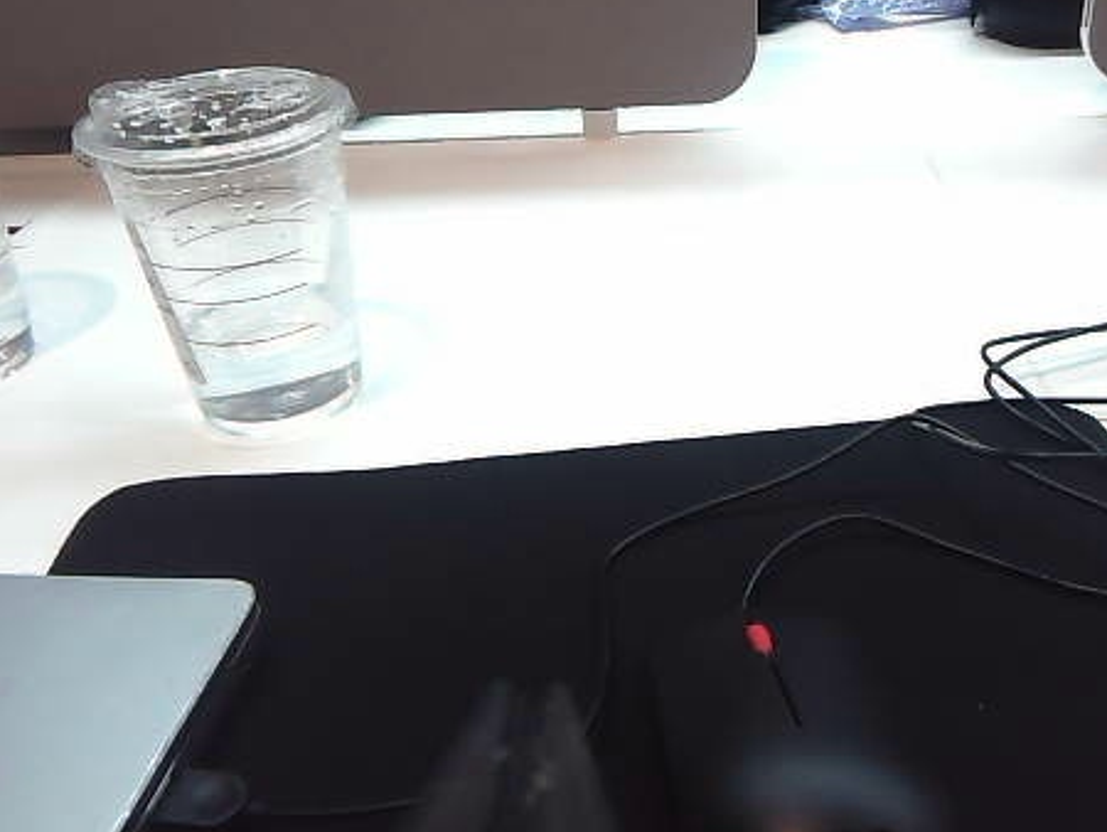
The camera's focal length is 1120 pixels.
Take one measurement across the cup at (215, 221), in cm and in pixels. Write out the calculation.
True size: about 13.6 cm
Opposite edges: (212, 73), (220, 427)
Size in pixels = sqrt((220 - 212)^2 + (427 - 73)^2) = 354 px
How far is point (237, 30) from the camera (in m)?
0.712
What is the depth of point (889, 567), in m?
0.344
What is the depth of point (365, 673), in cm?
31.5
